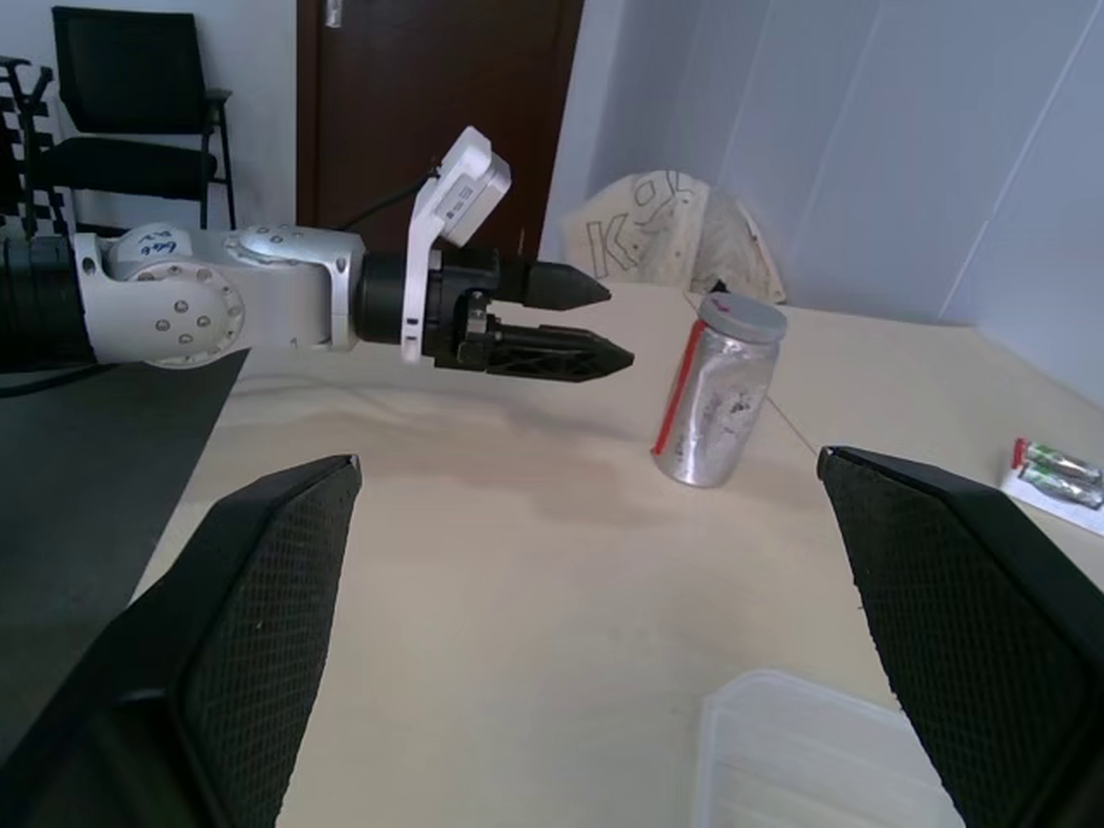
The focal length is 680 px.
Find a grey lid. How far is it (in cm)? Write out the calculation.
Position in the image: (733, 314)
Edges: (701, 306), (786, 330)
Apparent span = sqrt((786 - 701)^2 + (330 - 306)^2) = 88 px
Real span: about 4.8 cm
Depth = focal length * real span / apparent span = 680 * 4.8 / 88 = 37.1 cm
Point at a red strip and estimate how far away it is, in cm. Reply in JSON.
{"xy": [699, 326], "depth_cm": 38.3}
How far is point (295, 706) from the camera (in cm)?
7.5
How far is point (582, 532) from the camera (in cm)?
35.8
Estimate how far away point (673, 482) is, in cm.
41.6
